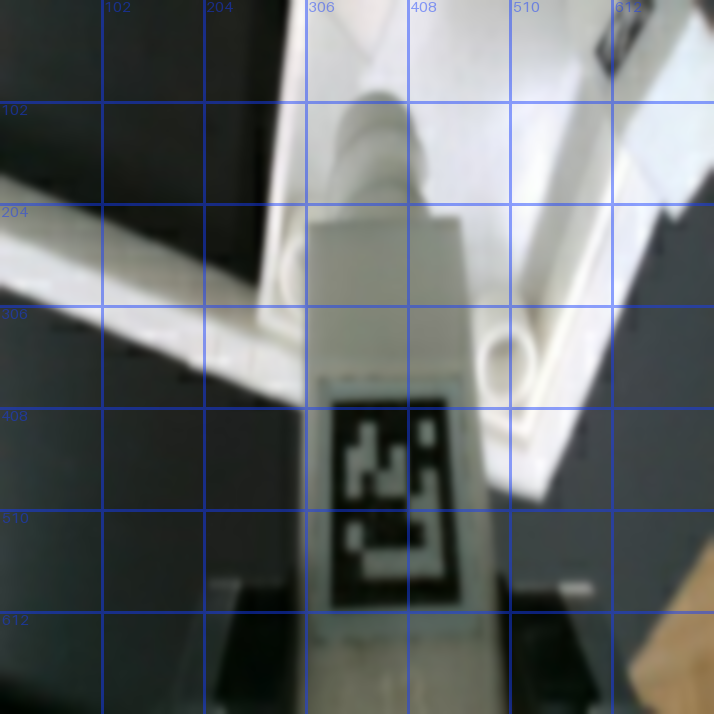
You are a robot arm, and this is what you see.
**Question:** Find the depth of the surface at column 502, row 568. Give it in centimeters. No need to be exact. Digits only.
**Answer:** 38

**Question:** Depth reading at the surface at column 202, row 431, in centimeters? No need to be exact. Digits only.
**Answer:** 35

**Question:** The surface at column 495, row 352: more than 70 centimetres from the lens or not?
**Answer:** Nope.

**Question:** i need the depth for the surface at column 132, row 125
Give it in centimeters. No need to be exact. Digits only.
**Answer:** 28

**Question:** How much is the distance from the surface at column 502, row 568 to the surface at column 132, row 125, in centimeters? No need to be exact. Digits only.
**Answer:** 30

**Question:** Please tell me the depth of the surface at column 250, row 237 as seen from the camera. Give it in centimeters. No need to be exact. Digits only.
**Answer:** 30

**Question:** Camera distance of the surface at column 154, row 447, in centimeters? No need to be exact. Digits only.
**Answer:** 36

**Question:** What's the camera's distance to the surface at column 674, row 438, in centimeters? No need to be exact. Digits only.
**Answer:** 33

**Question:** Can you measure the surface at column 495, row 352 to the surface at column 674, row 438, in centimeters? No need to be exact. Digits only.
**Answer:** 14

